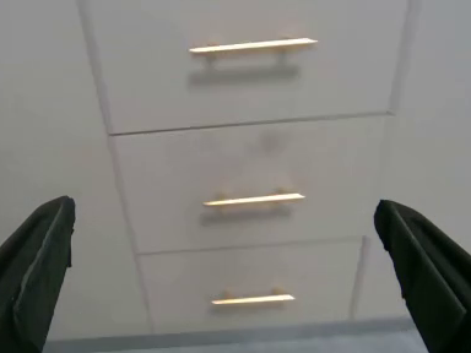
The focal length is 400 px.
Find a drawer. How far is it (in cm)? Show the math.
Location: (173, 90)
Endpoints: (99, 67), (397, 58)
Span in the image = √((397 − 99)² + (67 − 58)²) = 298 px
True span ≈ 41.7 cm
Distance from the camera = focal length × true span ÷ span in the image = 400 × 41.7 ÷ 298 = 56.0 cm
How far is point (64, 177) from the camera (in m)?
0.63
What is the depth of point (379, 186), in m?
0.68
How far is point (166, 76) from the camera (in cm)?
55.6
